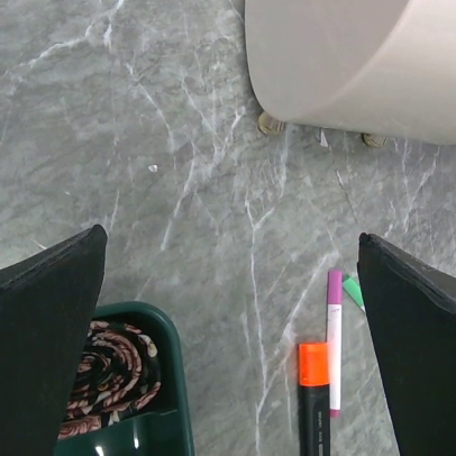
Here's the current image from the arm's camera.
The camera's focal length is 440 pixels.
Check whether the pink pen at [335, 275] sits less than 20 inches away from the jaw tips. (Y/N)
Y
